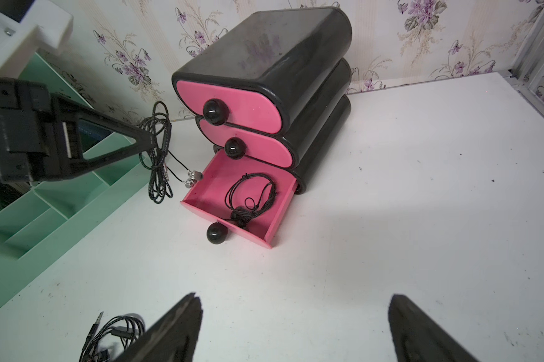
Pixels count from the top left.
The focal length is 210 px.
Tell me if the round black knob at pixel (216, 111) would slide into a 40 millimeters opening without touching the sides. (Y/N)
Y
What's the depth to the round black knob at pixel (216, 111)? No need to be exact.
It's 10 inches away.
